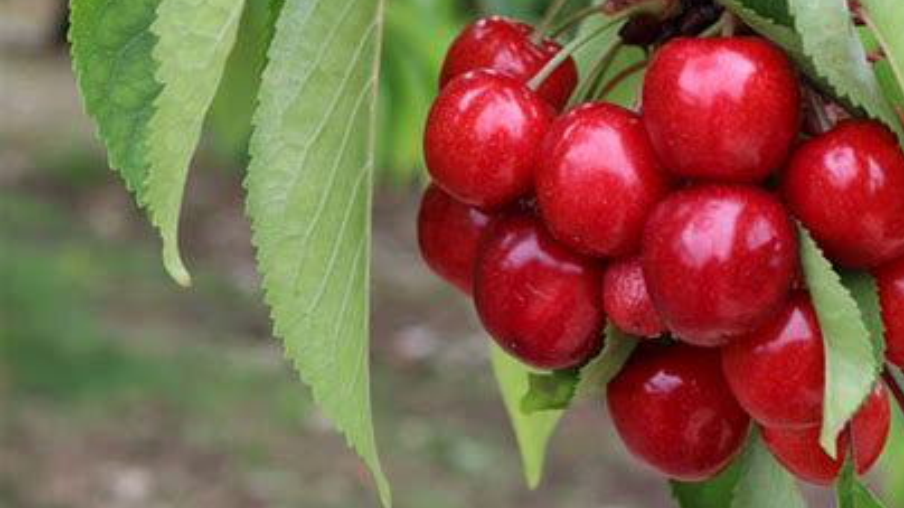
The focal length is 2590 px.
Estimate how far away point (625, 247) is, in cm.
39.7
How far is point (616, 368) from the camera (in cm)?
42.0
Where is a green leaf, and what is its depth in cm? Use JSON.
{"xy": [334, 110], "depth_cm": 40.8}
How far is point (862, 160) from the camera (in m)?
0.370
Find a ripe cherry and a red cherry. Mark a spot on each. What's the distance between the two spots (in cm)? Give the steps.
Ripe cherry: at (721, 108), depth: about 37.1 cm
Red cherry: at (719, 260), depth: about 37.0 cm
Offset in the image plane: about 2.2 cm
Depth offset = 37.1 - 37.0 = 0.1 cm
Straight-line distance = sqrt(offset in the image plane^2 + depth offset^2) = sqrt(2.2^2 + 0.1^2) = 2.2 cm
